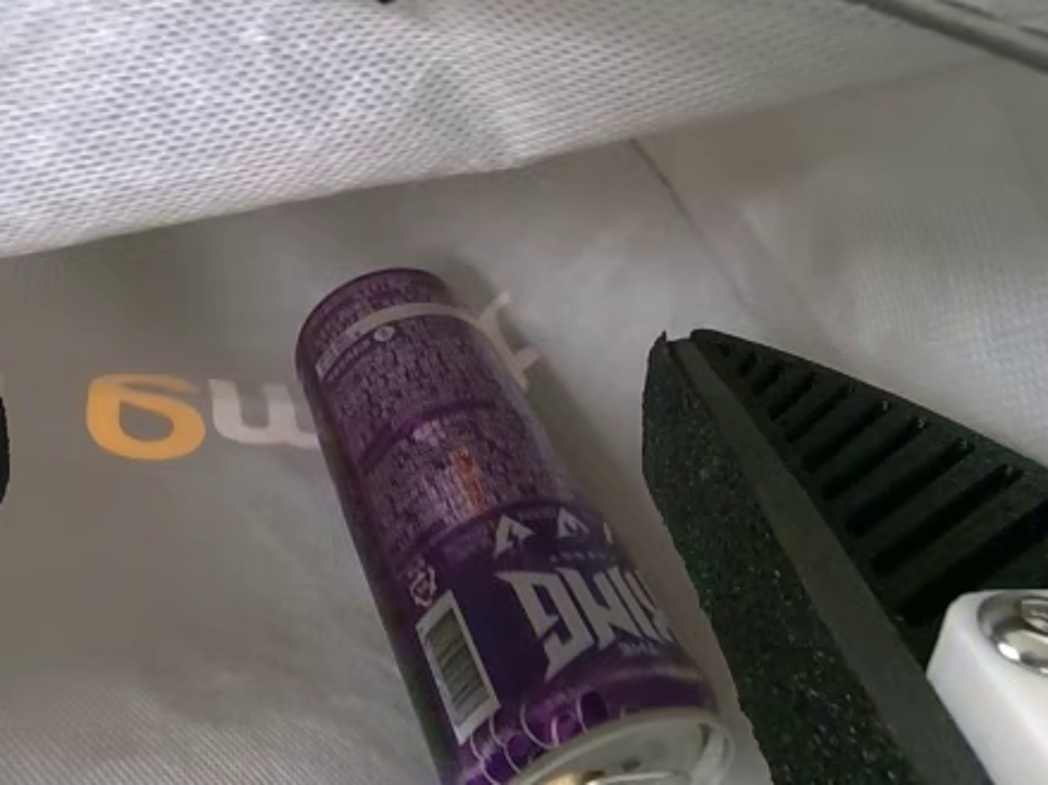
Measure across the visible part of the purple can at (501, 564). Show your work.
Real size ≈ 5.5 cm
Edge pixels: (379, 610), (607, 525)
Size in the image = √((607 - 379)² + (610 - 525)²) = 243 px
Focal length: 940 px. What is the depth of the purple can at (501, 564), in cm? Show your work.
Depth = focal length · real size / size in the image = 940 · 5.5 / 243 = 21.3 cm
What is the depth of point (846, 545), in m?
0.08
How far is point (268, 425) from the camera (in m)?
0.28
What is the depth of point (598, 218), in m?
0.34
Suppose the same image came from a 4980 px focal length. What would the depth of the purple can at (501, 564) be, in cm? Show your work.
Depth = focal length · real size / size in the image = 4980 · 5.5 / 243 = 112.7 cm
